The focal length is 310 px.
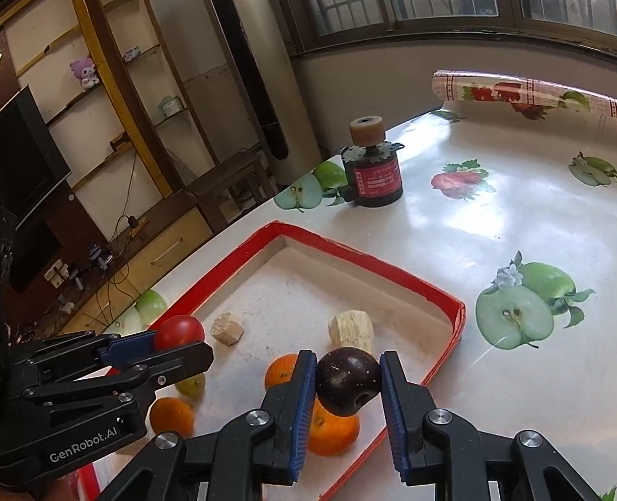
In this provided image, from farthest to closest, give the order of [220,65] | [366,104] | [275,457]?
[220,65]
[366,104]
[275,457]

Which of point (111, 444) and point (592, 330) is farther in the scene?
point (592, 330)

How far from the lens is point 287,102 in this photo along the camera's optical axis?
1.753m

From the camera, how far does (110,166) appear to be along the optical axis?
164.0cm

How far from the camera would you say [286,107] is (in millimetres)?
1761

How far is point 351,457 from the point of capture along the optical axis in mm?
145

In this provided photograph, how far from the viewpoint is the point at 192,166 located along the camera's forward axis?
194.2 centimetres

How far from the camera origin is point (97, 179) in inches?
63.49

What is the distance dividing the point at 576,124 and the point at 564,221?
239 millimetres

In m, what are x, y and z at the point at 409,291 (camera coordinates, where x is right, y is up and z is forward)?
(0.070, -0.028, 0.203)

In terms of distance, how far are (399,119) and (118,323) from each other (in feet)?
5.339

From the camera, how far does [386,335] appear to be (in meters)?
0.199

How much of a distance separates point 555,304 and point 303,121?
6.375 feet

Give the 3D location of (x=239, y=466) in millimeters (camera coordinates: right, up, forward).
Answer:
(-17, -48, 55)

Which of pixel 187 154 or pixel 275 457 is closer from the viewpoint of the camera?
pixel 275 457

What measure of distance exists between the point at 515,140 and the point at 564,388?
36.1 centimetres

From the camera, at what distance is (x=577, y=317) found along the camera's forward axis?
0.491 ft

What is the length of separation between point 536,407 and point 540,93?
390 mm

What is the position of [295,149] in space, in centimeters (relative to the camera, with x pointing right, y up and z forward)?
(-9.3, 65.9, 192.9)

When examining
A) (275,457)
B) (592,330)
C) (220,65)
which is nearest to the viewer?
(275,457)

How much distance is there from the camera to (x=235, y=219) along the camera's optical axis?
194.9cm

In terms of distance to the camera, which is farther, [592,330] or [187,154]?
[187,154]

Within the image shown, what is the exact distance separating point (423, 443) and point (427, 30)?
1.623 metres
